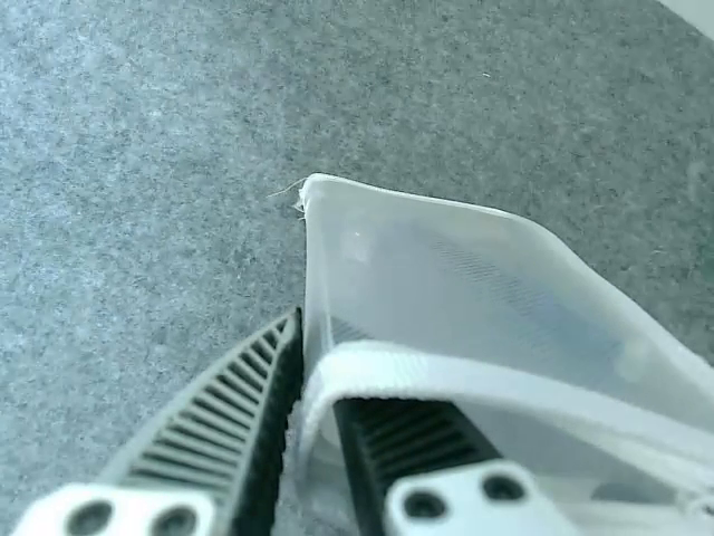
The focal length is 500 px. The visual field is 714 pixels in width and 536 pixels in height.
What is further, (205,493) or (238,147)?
(238,147)

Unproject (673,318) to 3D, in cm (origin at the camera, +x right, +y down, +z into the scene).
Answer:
(21.1, 3.2, 33.8)

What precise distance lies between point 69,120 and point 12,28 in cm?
7.2

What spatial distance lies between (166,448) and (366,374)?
0.038 meters

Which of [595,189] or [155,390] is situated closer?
[155,390]

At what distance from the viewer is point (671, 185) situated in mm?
366

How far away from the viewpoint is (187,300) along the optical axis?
0.925 ft

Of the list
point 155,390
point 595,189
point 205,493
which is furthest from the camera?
point 595,189

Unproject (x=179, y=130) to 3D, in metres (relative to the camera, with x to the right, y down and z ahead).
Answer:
(-0.108, -0.085, 0.308)

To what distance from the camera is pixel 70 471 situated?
244 mm

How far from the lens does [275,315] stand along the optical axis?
0.287 meters

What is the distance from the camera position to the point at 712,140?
15.13 inches

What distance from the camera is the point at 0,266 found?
26.7 cm

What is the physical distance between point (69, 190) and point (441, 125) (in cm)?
23.2

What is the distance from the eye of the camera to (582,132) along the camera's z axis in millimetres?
362

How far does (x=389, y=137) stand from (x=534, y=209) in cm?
10.8

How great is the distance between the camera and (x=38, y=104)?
296 mm

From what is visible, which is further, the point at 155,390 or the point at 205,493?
the point at 155,390

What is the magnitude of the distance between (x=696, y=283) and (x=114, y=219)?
379 millimetres

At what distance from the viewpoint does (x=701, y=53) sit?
15.96 inches

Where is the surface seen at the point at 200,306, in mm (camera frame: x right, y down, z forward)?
(-88, 20, 282)

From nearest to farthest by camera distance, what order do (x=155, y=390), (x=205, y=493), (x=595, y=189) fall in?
(x=205, y=493), (x=155, y=390), (x=595, y=189)

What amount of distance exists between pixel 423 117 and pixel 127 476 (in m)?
0.303
